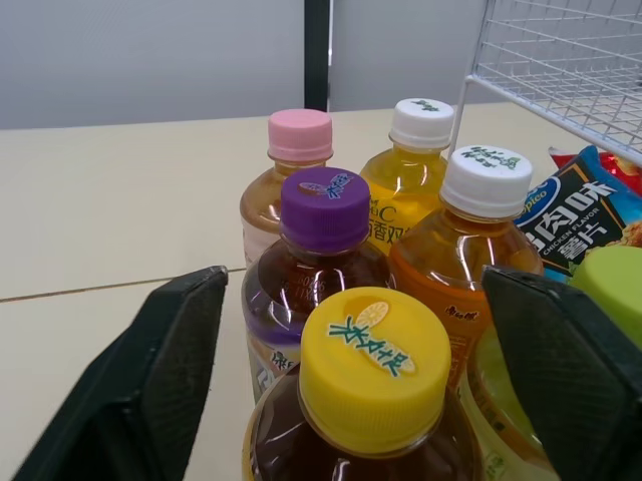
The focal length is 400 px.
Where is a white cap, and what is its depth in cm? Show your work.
Pixel: (487, 182)
Edge pixels: (446, 171), (528, 192)
Size in the image = sqrt((528 - 446)^2 + (192 - 171)^2) = 85 px
Actual size ≈ 2.8 cm
Distance from the camera = focal length * actual size / size in the image = 400 * 2.8 / 85 = 13.2 cm
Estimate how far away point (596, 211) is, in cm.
22.7
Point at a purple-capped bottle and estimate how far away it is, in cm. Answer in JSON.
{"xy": [322, 258], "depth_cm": 13.1}
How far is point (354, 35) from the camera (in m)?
0.77
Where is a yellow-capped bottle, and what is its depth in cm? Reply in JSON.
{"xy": [404, 175], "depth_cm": 19.6}
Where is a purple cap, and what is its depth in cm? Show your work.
Pixel: (324, 199)
Edge pixels: (280, 208), (369, 211)
Size in the image = sqrt((369 - 280)^2 + (211 - 208)^2) = 89 px
Actual size ≈ 2.8 cm
Distance from the camera = focal length * actual size / size in the image = 400 * 2.8 / 89 = 12.6 cm
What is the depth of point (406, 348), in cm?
7.4
